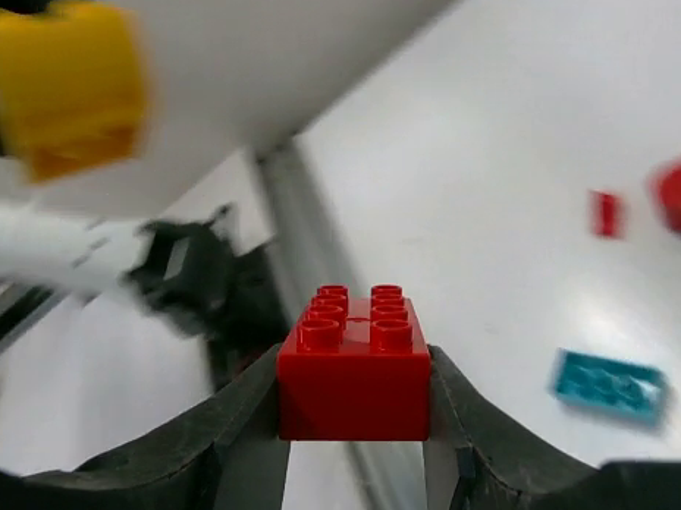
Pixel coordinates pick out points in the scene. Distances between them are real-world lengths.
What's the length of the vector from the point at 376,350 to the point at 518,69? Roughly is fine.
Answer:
Going straight from the point at 376,350 to the point at 518,69 covers 52 cm.
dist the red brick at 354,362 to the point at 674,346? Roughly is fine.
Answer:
Taking depth into account, the red brick at 354,362 and the point at 674,346 are 32 cm apart.
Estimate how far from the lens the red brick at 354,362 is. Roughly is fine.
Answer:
The red brick at 354,362 sits 12 cm from the camera.
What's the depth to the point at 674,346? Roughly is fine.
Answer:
The distance from the camera to the point at 674,346 is 36 cm.
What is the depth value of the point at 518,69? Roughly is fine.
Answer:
The point at 518,69 lies at roughly 57 cm from the camera.
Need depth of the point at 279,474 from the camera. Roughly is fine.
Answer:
The distance from the camera to the point at 279,474 is 12 cm.
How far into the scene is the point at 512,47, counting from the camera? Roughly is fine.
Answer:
The photo places the point at 512,47 at a depth of 59 cm.
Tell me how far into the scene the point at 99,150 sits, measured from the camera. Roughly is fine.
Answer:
The distance between the lens and the point at 99,150 is 15 cm.
